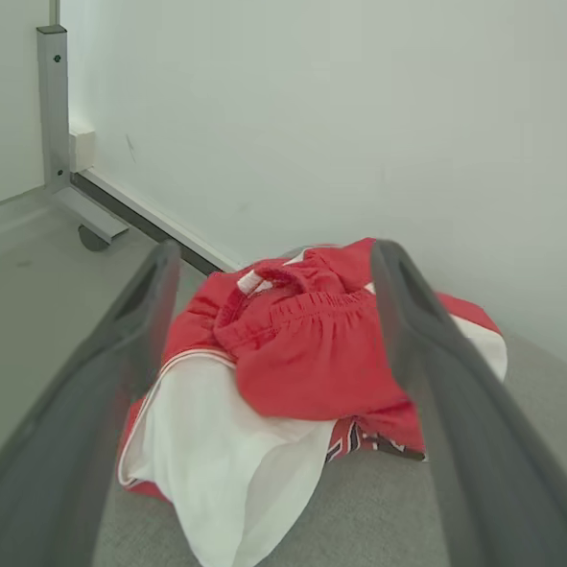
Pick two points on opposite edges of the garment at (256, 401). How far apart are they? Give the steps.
True span ≈ 19.4 cm
Endpoints: (224, 273), (288, 529)
Span in the image = √((288 − 224)² + (529 − 273)²) = 264 px
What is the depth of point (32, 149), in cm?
80.6
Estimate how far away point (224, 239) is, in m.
0.844
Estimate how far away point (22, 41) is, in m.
0.695
